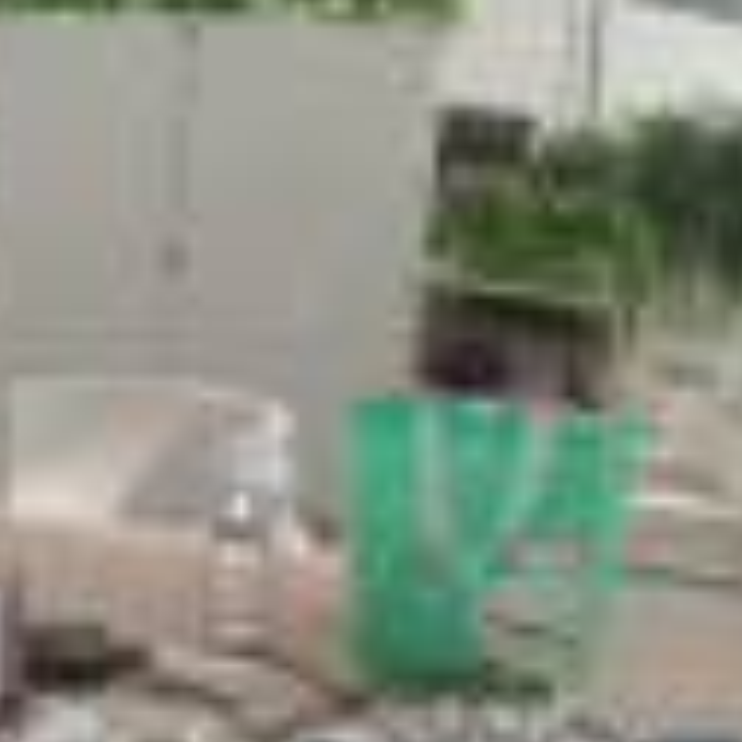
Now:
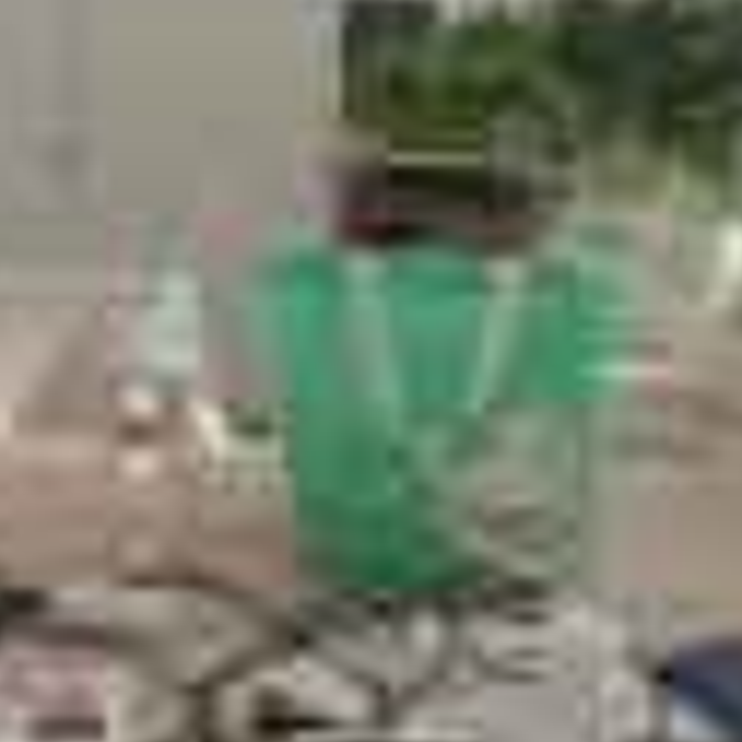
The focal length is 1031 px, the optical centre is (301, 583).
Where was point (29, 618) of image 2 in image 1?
[133, 671]
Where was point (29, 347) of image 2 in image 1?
[137, 444]
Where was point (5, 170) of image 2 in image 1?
[112, 263]
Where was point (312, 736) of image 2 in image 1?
out of view
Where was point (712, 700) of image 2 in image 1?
out of view
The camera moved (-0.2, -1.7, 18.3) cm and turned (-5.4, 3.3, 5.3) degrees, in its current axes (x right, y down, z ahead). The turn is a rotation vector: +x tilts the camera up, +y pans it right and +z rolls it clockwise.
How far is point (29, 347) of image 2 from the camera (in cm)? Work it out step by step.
Same point in image 1: (137, 444)
Lens distortion: too large to triangulate
Depth ~ 113.9 cm
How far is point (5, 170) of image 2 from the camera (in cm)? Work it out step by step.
Same point in image 1: (112, 263)
Lens distortion: too large to triangulate
Depth ~ 269.6 cm
